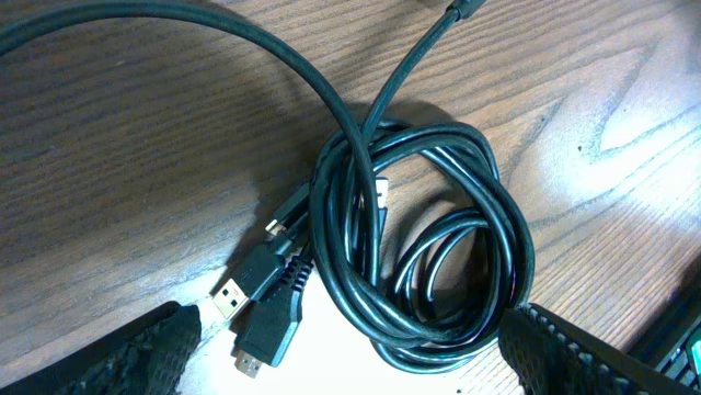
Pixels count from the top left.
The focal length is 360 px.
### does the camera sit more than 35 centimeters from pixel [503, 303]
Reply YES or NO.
NO

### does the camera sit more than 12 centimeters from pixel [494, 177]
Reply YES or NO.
YES

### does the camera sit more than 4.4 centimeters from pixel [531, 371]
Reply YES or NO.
YES

